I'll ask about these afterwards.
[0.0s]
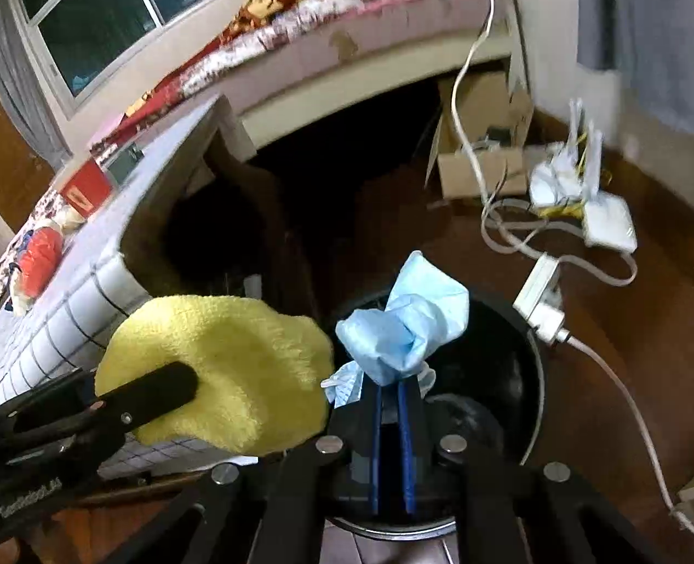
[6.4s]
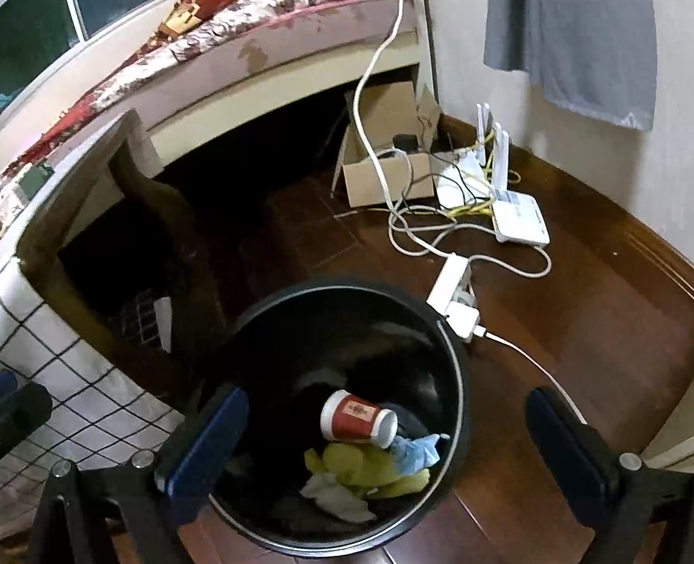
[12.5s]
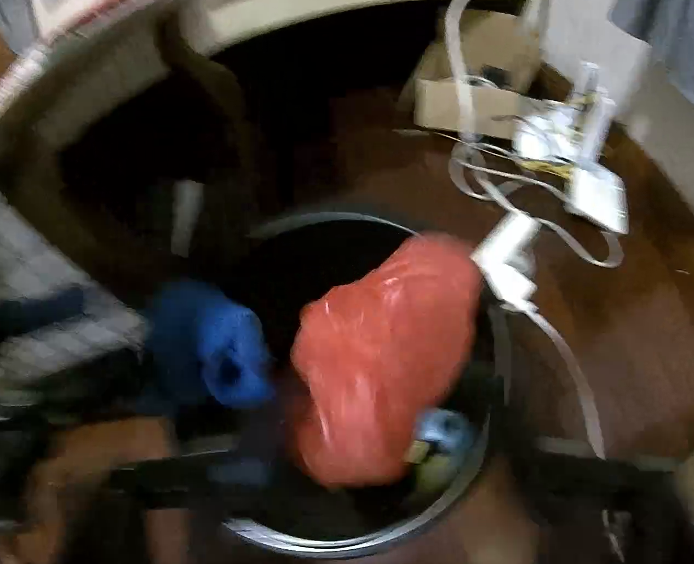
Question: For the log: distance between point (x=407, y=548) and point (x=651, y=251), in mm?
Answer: 610 millimetres

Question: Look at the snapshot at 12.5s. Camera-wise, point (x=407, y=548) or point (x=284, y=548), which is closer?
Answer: point (x=284, y=548)

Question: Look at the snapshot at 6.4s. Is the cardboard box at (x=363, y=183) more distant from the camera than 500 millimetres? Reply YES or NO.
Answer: YES

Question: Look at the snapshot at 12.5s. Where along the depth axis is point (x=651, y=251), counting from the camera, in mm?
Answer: 408 millimetres

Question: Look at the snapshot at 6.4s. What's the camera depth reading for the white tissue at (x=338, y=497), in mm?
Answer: 340 millimetres

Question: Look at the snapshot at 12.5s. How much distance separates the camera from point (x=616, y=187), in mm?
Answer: 452 millimetres

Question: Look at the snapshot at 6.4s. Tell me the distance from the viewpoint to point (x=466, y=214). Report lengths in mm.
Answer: 660 millimetres

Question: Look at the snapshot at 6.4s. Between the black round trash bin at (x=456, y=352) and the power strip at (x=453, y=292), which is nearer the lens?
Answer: the black round trash bin

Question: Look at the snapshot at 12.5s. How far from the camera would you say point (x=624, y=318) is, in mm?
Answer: 375 millimetres

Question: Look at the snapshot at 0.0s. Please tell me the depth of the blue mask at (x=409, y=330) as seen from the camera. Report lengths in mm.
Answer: 106 millimetres

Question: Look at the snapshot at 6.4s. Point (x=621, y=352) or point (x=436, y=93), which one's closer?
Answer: point (x=621, y=352)

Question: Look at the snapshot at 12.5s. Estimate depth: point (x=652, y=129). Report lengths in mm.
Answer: 386 millimetres

